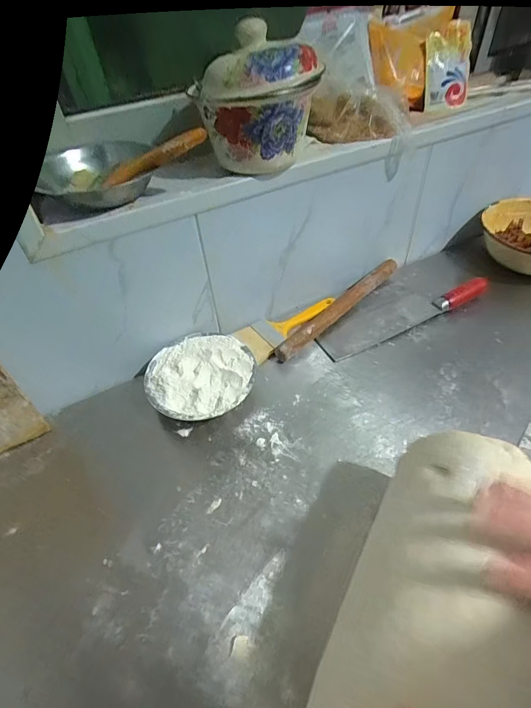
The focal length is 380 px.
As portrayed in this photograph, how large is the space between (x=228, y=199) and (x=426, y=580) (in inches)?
17.56

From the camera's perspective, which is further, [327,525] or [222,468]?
[222,468]

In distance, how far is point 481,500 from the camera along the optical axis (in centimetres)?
28.9

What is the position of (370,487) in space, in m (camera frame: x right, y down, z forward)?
(0.124, 0.158, 0.453)

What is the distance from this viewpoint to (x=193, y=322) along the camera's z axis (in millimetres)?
591

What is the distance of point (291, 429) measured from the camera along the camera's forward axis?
514 mm

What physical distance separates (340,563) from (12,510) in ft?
1.275

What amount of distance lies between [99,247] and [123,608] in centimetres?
39.1

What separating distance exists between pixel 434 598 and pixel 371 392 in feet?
1.010

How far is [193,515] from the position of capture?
44.6 cm

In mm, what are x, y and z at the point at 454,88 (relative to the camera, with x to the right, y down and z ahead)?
(289, -405, 586)

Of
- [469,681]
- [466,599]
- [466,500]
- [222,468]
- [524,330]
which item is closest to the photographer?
[469,681]

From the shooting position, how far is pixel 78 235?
1.392 feet

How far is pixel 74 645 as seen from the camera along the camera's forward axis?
0.369 metres

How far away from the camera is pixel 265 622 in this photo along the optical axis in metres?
0.371

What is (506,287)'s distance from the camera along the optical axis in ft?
2.237

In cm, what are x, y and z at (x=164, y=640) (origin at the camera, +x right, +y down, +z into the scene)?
(-9.7, 27.4, 36.7)

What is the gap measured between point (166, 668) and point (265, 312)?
18.54 inches

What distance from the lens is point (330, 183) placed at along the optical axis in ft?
1.869

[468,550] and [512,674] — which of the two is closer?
[512,674]

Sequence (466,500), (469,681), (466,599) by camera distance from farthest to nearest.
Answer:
(466,500), (466,599), (469,681)

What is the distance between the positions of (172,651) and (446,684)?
0.821 ft

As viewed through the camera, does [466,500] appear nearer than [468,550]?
No
